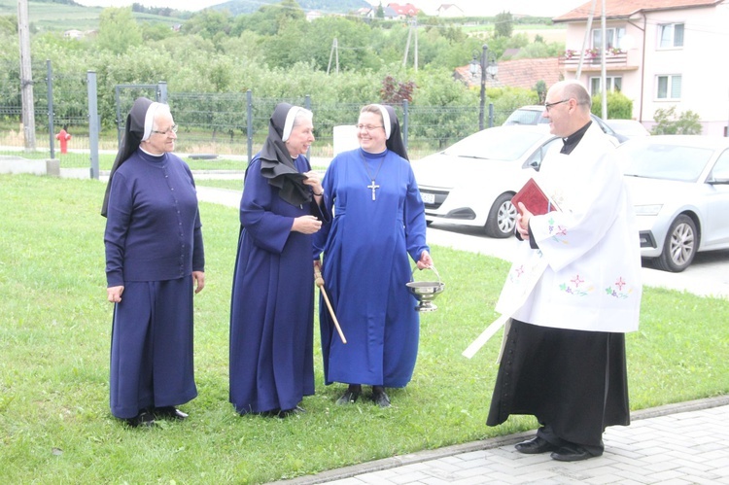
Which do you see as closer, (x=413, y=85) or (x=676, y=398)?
(x=676, y=398)

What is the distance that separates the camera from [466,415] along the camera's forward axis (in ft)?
19.5

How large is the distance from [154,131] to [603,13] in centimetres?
4385

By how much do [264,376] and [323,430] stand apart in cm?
51

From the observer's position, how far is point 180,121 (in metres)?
23.6

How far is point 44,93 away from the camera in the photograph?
72.8ft

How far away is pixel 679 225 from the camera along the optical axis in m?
12.3

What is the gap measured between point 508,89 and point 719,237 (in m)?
42.8

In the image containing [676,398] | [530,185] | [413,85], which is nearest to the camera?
[530,185]

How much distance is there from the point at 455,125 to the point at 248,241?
19453 mm

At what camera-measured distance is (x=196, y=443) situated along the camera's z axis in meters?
5.27

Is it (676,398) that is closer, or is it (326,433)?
(326,433)

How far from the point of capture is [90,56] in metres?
37.6

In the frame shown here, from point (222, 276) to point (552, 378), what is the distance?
521 centimetres

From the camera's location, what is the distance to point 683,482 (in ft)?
16.4

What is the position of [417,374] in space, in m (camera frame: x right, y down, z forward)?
(0.40, 1.00, 6.89)

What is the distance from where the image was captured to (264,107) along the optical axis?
889 inches

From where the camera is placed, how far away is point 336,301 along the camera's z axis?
6.14 m

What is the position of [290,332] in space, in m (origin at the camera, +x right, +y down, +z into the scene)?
(-0.47, 0.57, 5.81)

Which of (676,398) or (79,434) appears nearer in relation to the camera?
(79,434)

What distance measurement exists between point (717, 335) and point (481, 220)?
603cm

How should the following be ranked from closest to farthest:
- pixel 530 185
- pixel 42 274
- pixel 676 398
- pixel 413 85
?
pixel 530 185 → pixel 676 398 → pixel 42 274 → pixel 413 85

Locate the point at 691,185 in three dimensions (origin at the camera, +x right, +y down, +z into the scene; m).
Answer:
(4.54, -0.80, 12.70)
